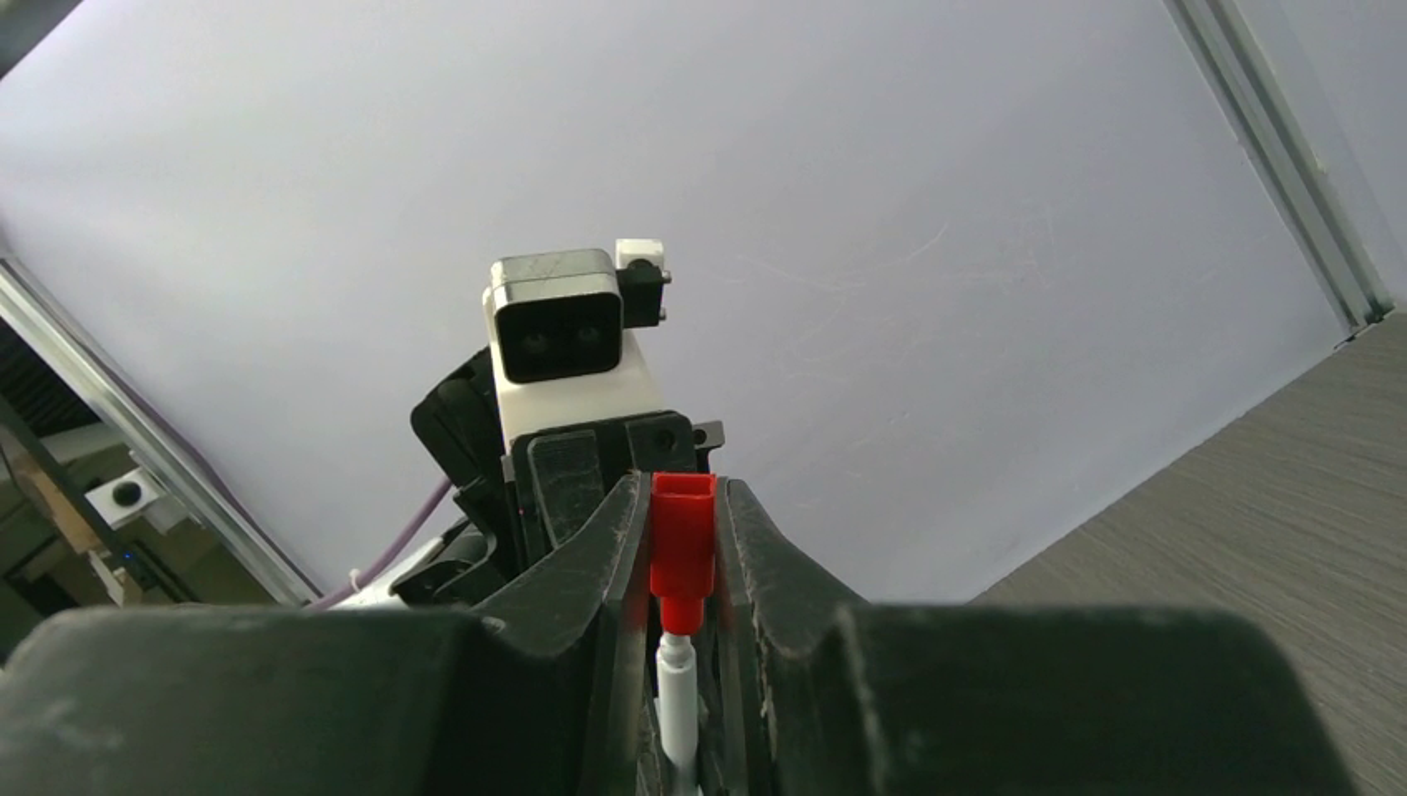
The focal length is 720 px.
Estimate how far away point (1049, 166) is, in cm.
66.8
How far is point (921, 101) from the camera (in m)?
0.654
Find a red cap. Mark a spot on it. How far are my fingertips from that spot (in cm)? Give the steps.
Where the fingertips would meet: pixel (680, 494), depth: about 14.9 cm
Red cap: pixel (681, 490), depth: about 14.0 cm
Forward = object depth - fingertip depth = 14.0 - 14.9 = -0.9 cm
Right of the fingertips: about 0.0 cm
Down from the fingertips: about -0.2 cm
Total distance = sqrt(forward^2 + right^2 + down^2) = sqrt((-0.9)^2 + 0.0^2 + (-0.2)^2) = 0.9 cm
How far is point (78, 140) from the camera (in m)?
0.652
